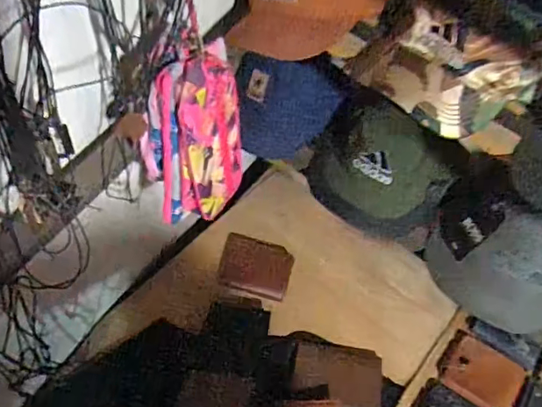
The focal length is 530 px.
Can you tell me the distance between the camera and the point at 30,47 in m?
0.396

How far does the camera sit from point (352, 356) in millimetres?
859

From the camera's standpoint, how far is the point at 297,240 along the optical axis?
1.001m

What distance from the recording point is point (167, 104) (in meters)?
0.532

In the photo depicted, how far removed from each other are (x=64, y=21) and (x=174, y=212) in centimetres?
23.4

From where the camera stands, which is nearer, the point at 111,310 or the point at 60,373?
the point at 60,373

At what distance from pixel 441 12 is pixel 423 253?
0.307 metres

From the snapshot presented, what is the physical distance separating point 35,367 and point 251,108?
44.8 centimetres

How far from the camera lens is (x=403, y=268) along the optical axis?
98.2cm

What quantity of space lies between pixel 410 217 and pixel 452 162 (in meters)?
0.093

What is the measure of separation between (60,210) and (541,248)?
539 millimetres

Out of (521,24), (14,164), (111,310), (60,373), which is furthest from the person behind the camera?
(111,310)

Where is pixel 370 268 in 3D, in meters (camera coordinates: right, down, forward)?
(0.185, 0.121, 0.990)

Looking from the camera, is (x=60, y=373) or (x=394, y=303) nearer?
(x=60, y=373)

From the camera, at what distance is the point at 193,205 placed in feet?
2.025

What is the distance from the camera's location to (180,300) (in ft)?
2.947

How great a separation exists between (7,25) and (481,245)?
557 millimetres

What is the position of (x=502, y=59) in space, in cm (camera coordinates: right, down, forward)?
(24.3, -15.1, 55.8)

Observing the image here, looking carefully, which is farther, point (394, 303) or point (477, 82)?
point (394, 303)

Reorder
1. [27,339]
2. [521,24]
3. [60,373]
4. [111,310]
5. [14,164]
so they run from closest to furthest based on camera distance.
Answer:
[14,164] < [521,24] < [27,339] < [60,373] < [111,310]

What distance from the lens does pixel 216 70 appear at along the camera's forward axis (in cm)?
53.4

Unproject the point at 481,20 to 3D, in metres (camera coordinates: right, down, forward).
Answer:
(0.212, -0.183, 0.535)

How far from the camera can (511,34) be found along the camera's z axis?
1.762 feet
